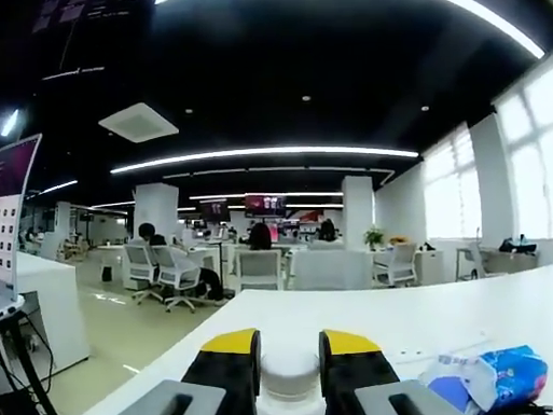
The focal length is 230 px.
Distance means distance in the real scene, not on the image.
As the crow flies, point (x=106, y=291) to point (x=465, y=276) is 571 cm.
Relative to the camera, point (x=110, y=205) sits at a depth of 462 cm.
The depth of point (x=475, y=202) is 239 cm.
